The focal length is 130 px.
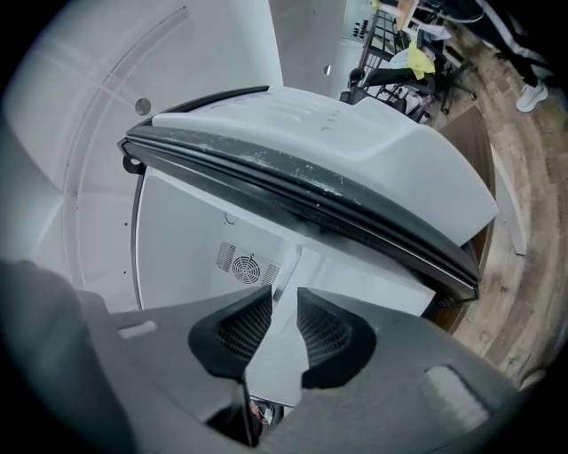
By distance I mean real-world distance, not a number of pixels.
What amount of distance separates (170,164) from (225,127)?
49mm

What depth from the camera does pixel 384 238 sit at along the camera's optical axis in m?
0.061

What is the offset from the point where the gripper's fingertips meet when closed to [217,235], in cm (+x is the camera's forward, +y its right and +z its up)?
(22.9, -17.0, 1.7)

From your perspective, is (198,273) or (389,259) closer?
(389,259)

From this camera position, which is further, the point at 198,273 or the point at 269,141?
the point at 198,273

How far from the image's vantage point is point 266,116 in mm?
145

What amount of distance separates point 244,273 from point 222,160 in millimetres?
326

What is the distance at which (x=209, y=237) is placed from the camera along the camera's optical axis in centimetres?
31.7

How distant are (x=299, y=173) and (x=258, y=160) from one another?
0.89 inches

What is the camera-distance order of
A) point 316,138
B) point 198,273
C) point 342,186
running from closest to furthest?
1. point 342,186
2. point 316,138
3. point 198,273

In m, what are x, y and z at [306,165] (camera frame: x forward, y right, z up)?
(0.068, 0.012, 0.030)

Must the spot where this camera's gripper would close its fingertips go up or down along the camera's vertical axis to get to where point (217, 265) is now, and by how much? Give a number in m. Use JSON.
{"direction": "down", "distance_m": 0.070}

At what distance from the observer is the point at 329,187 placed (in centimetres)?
6.2

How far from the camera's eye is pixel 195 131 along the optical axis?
79 mm

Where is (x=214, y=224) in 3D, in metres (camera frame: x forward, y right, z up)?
(0.317, -0.177, -0.007)

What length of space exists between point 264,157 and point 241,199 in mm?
27

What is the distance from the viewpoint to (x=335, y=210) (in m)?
0.063

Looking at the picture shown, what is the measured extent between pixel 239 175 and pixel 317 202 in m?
0.044

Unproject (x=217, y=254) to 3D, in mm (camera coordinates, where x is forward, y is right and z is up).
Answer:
(344, -184, -91)

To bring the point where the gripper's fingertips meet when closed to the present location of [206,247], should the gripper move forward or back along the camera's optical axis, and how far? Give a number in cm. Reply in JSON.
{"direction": "forward", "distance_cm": 21.5}

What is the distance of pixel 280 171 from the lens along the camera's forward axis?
64mm

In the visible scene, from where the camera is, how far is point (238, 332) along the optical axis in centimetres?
6.4

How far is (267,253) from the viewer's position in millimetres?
322

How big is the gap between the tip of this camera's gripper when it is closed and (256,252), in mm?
229

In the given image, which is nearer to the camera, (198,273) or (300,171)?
(300,171)

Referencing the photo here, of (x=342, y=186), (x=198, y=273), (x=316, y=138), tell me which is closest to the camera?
(x=342, y=186)

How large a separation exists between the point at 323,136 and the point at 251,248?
284 mm
